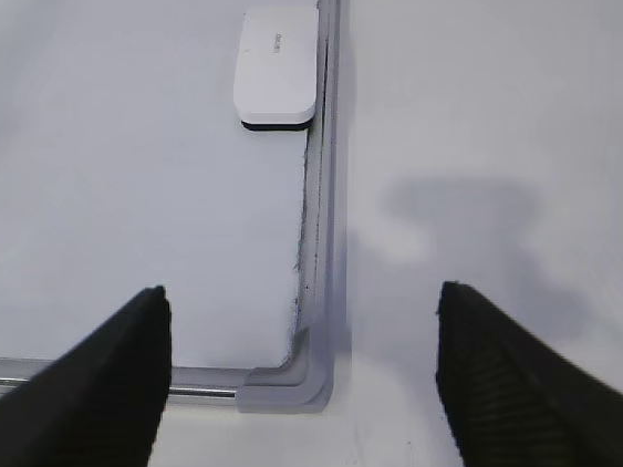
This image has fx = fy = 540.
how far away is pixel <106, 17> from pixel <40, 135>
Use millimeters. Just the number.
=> 150
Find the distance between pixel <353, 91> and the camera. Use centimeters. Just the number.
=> 46.6
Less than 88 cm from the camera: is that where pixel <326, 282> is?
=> yes
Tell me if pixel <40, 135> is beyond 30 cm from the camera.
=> yes
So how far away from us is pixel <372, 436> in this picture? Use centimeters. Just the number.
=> 32.3
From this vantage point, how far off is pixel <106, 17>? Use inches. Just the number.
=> 20.0
